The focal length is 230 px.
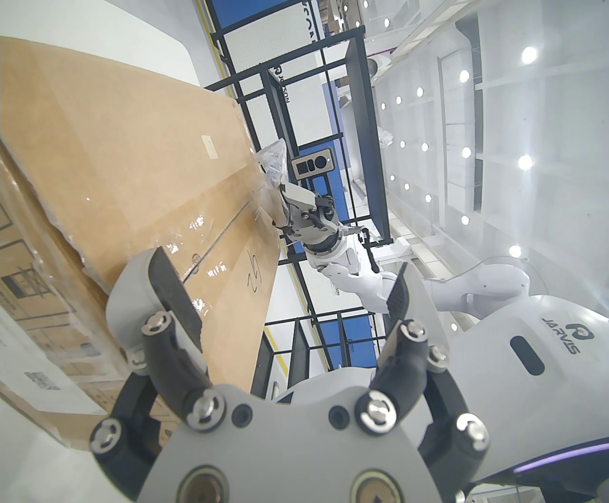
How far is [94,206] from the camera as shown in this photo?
0.086m

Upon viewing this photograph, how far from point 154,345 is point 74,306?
0.151 ft

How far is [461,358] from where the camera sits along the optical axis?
39.3 centimetres

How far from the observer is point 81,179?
8.3 centimetres

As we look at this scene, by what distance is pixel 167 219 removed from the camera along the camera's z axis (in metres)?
0.129

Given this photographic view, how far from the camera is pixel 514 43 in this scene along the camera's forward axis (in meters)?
3.098

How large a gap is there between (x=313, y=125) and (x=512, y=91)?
365.0cm

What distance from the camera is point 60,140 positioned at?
7.7cm

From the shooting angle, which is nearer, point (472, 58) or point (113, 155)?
point (113, 155)

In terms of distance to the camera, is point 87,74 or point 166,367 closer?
point 166,367

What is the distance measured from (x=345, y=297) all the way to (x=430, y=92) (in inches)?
184.37

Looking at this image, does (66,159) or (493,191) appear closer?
(66,159)

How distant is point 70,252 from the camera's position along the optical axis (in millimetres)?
78

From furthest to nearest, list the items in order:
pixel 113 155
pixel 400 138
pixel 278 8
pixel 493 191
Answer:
pixel 400 138
pixel 493 191
pixel 278 8
pixel 113 155

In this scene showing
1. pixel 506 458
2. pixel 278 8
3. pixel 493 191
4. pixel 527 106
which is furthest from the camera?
pixel 493 191

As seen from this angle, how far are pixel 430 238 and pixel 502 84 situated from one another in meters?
3.078

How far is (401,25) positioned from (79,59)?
612.7 centimetres

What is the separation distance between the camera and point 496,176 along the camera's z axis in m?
3.960

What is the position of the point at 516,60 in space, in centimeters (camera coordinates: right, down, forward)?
(360.3, -310.9, 316.9)

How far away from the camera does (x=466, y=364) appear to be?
1.247 ft

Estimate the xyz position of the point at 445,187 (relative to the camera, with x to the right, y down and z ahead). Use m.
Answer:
(3.385, -1.480, 4.865)

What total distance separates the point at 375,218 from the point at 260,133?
2.295 meters

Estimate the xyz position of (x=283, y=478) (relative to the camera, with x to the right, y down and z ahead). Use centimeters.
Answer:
(-0.2, 4.7, 4.6)
